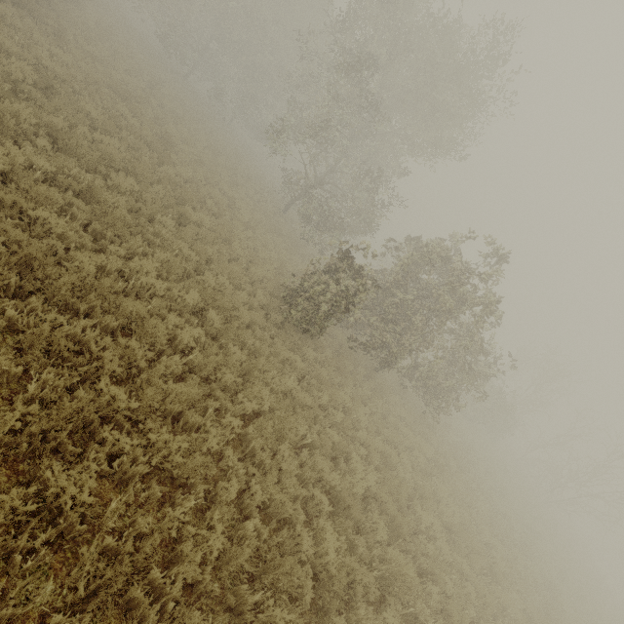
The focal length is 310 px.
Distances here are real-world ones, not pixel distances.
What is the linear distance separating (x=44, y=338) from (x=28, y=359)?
0.41 meters

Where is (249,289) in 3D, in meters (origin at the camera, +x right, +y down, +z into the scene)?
(-2.23, -0.81, 11.05)

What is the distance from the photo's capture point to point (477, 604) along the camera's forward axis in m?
8.39

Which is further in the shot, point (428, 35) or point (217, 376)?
point (428, 35)

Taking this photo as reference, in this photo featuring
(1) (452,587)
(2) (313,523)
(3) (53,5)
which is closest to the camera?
(2) (313,523)

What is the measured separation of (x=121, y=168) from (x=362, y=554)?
12.4m

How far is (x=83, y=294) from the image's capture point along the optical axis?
5527 millimetres

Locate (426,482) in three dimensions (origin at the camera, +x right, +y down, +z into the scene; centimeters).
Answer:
(424, 629, 1154)

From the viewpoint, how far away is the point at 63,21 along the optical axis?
14680 mm

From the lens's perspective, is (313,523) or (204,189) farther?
(204,189)

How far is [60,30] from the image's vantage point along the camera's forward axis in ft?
42.1

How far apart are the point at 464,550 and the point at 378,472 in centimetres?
403

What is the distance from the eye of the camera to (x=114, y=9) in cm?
2973

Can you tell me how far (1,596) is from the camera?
291cm

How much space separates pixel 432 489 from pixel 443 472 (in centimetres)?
325

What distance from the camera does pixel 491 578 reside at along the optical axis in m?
10.6

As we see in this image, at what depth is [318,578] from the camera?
5.67 meters

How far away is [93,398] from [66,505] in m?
1.43

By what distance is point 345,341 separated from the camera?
14.6m

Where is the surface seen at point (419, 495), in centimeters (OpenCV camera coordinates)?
(368, 628, 1066)

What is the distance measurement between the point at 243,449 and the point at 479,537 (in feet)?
36.2

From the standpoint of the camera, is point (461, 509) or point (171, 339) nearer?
point (171, 339)

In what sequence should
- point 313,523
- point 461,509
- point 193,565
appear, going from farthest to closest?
1. point 461,509
2. point 313,523
3. point 193,565
